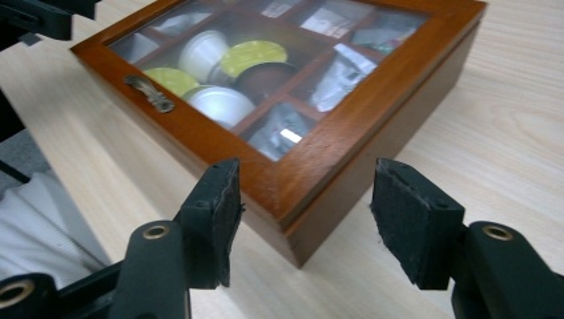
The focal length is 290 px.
How far do you reckon the small metal handle @ (149,92) is from pixel (196,112)? A rough figure will do.

4 cm.

For this image, determine the depth of pixel (221,152). A rough figure will do.

15 cm.

What's the spatial distance between pixel (559,120) and pixel (221,152)? A rough figure will do.

23 cm.

Please estimate how far pixel (374,32) lies from pixel (405,295). A rough figure will do.

17 cm.

Where along the depth axis is the small metal handle @ (149,92), counting from the camera? A rough figure will do.

18 cm.

Work out how far pixel (559,120) is from the camera's viewpoint. A rough figure will do.

20 cm.

Could you estimate how much farther pixel (13,247) is from the camera than pixel (196,112)? A rough figure will do.

10 cm.

Find the depth of pixel (374,32). A rough figure will do.

20 cm.

